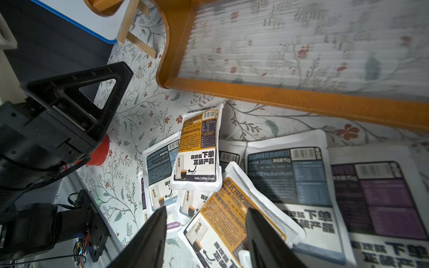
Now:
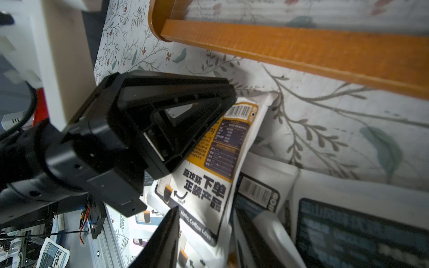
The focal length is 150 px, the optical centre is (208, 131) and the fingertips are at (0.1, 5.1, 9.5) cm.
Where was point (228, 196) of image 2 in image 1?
[216, 153]
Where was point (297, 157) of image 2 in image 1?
[244, 138]
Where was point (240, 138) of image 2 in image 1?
[214, 126]
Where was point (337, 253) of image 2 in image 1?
[261, 170]
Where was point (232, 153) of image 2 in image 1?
[212, 134]
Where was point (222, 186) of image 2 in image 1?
[212, 151]
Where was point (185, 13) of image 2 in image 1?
[177, 73]
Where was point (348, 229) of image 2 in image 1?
[264, 158]
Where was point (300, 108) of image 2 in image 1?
[243, 117]
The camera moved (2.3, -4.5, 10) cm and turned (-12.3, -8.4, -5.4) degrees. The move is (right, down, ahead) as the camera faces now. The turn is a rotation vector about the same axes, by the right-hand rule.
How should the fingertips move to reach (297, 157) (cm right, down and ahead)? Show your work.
In image 1: (244, 138)
Lens distortion: small
Without the rotation = (244, 138) rotated by (12.3, 8.4, 5.4) degrees = (270, 110)
Shift in y = 110 − 157 = -47 px
Pixels from centre = 110 − 131 = -21 px
Depth = (focal length × move down − pixels from centre × move ahead) ÷ shift = (150 × (-4.5) − (-21) × 10) ÷ (-47) = (-675 − (-210)) ÷ (-47) = -465 ÷ (-47) = 9.9 cm
Right of the camera = (x − centre x) × depth ÷ focal length = (297 − 208) × 9.9 ÷ 150 = 5.9 cm
Down from the camera = (y − centre y) × depth ÷ focal length = (157 − 131) × 9.9 ÷ 150 = 1.7 cm
From the fingertips = (right, down, depth) − fingertips = (5.9, 1.7, 9.9) − (0.1, 5.1, 9.5) = (5.8, -3.4, 0.4) cm
Between the fingers? no
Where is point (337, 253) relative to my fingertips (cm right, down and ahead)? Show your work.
In image 1: (261, 170)
Lens distortion: small
Without the rotation = (261, 170) rotated by (12.3, 8.4, 5.4) degrees = (282, 144)
Shift in y = 144 − 253 = -109 px
Pixels from centre = 144 − 131 = 13 px
Depth = (focal length × move down − pixels from centre × move ahead) ÷ shift = (150 × (-4.5) − 13 × 10) ÷ (-109) = (-675 − 130) ÷ (-109) = -805 ÷ (-109) = 7.4 cm
Right of the camera ≈ 6.4 cm
Down from the camera ≈ 5.6 cm
From the fingertips = (right, down, depth) − fingertips = (6.4, 5.6, 7.4) − (0.1, 5.1, 9.5) = (6.3, 0.5, -2.1) cm
Between the fingers? no
